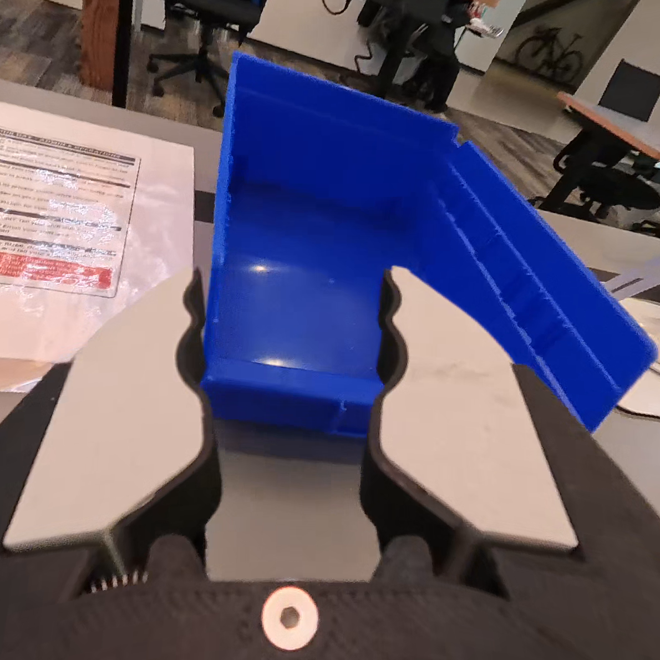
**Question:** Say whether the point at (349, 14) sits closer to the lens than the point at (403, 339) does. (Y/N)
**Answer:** N.

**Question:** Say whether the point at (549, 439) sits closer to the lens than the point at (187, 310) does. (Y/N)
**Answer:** Y.

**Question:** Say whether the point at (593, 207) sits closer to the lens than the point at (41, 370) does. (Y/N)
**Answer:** N.

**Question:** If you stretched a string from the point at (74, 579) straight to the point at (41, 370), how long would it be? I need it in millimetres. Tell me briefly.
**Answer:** roughly 186 mm

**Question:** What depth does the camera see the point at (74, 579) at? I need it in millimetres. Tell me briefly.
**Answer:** Estimated at 55 mm.

